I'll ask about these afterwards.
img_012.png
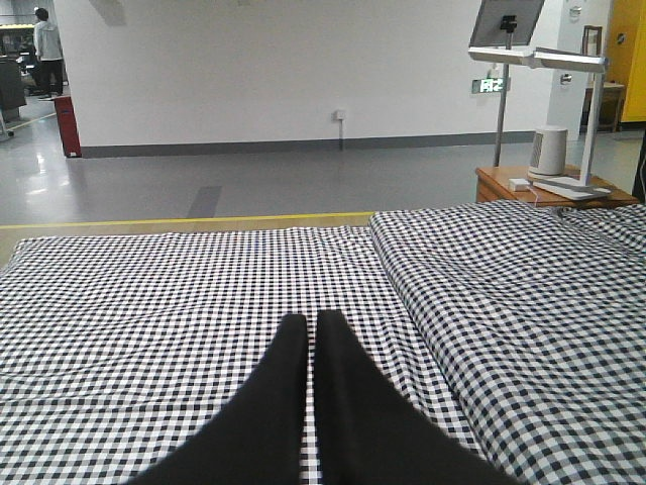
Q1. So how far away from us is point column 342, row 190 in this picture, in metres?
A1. It's roughly 3.68 m from the lens.

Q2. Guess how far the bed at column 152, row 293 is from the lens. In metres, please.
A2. About 1.15 m.

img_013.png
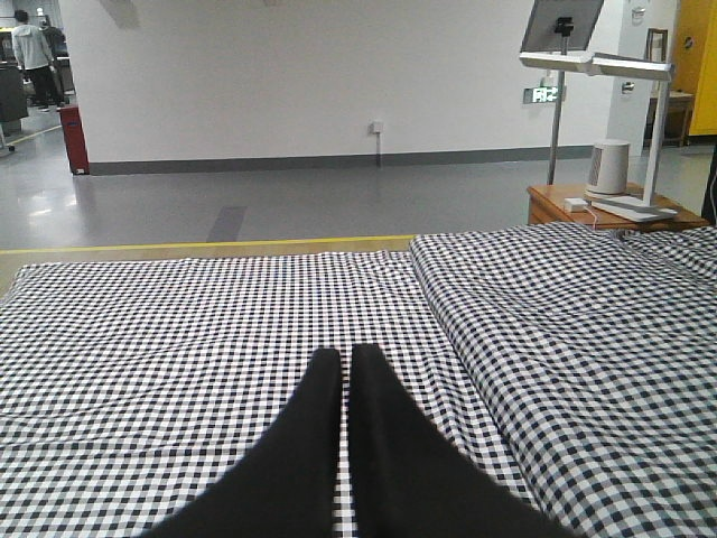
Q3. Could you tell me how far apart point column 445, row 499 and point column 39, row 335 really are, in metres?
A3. My estimate is 1.24 m.

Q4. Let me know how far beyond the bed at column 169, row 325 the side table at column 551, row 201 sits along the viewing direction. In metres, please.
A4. The side table at column 551, row 201 is 0.77 m farther back.

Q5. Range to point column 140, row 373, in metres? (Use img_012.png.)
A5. Point column 140, row 373 sits about 0.88 m away.

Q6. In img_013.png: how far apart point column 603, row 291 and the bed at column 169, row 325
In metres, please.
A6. 0.86 m

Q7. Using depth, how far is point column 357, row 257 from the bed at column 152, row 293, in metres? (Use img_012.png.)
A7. About 0.51 m.

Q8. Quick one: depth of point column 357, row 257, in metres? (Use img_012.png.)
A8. The depth is 1.30 m.

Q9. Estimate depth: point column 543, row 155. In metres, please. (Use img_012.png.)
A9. It's about 1.92 m away.

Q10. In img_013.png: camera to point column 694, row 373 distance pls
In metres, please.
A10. I'd estimate 0.78 m.

